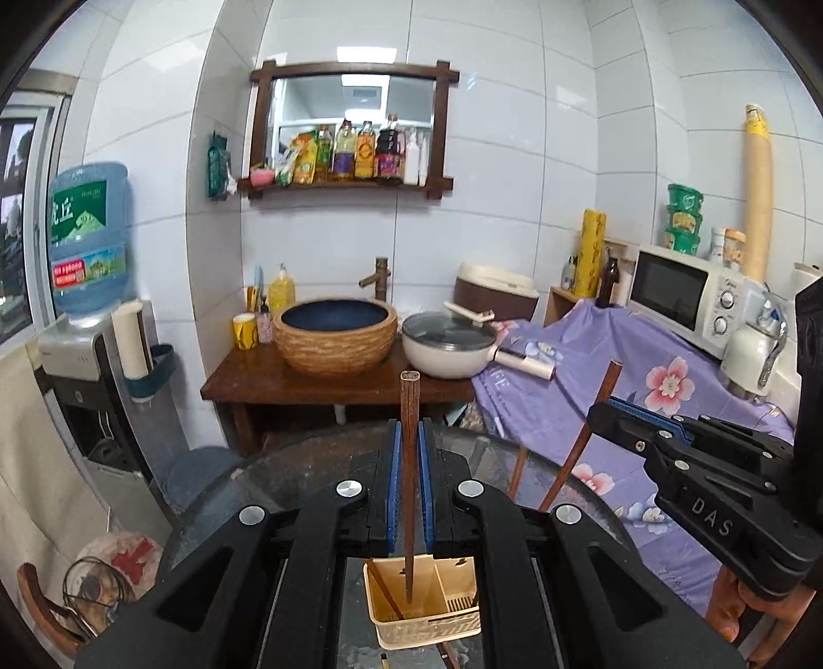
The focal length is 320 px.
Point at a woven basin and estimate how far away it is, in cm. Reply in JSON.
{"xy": [335, 335], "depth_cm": 79.0}
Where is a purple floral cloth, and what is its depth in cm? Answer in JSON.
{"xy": [576, 391], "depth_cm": 80.0}
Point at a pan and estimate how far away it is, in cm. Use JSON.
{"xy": [448, 350], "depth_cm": 82.8}
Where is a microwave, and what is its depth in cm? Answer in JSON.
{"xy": [679, 299], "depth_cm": 69.8}
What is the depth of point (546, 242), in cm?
121.0
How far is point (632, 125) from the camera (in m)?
0.79
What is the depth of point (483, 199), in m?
1.11
